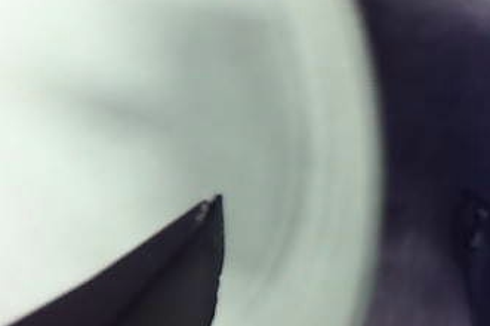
Q1. Find the distance between the plate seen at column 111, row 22 and the camera.
A1. Around 16.6 cm.

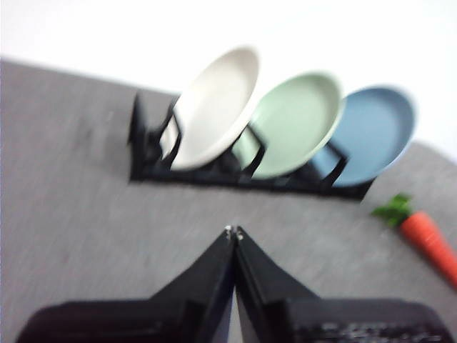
Q2. Find the distance between the green plate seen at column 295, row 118 and the camera.
A2. Around 53.9 cm.

